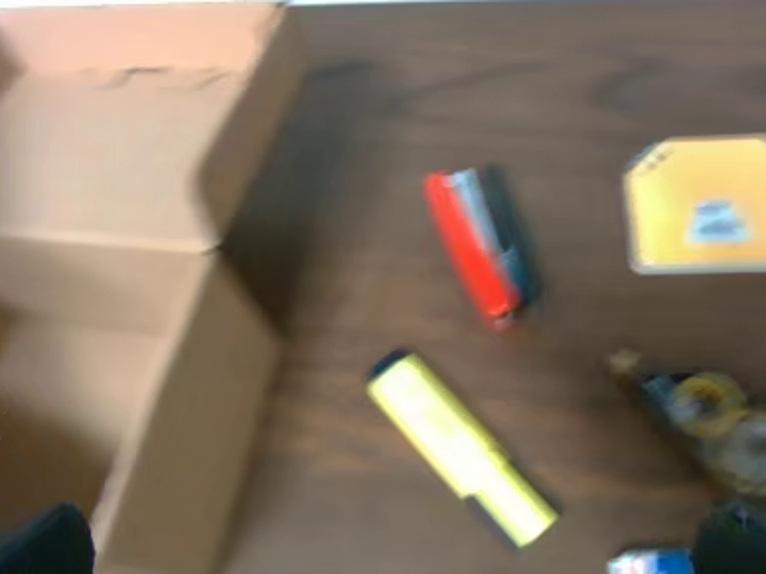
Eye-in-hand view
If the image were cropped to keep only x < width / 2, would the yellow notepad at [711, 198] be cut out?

Yes.

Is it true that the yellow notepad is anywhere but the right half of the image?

No.

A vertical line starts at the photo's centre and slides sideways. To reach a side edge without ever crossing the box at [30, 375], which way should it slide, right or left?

Right.

